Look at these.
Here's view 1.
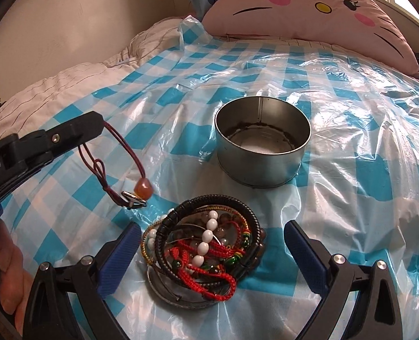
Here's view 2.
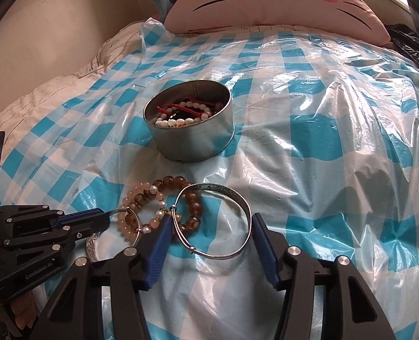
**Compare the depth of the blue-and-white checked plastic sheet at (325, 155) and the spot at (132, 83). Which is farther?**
spot at (132, 83)

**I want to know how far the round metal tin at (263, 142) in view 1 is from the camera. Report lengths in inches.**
8.0

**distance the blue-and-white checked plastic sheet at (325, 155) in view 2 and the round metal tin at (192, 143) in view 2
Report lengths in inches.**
5.0

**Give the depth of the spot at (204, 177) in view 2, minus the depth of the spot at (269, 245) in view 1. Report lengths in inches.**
1.5

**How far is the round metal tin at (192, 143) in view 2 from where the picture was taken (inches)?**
6.6

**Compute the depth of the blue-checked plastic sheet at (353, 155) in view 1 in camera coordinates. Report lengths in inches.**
5.9

